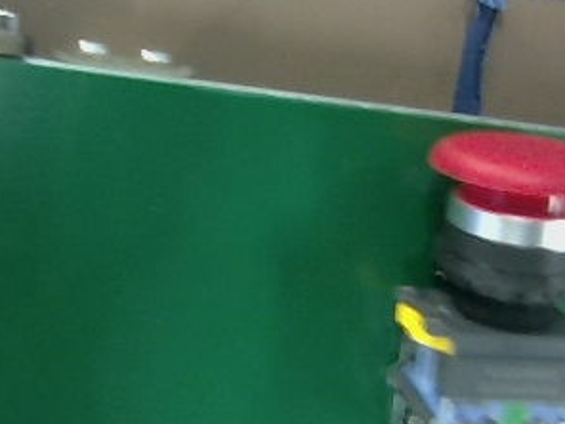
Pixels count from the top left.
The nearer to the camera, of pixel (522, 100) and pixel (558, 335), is pixel (558, 335).
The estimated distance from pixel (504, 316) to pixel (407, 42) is ten centimetres.
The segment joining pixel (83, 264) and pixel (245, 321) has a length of four centimetres.
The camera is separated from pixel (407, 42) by twenty-eight centimetres.
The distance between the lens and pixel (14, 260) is twenty centimetres.
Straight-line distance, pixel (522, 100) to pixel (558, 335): ten centimetres.
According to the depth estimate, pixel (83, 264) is twenty centimetres from the camera.
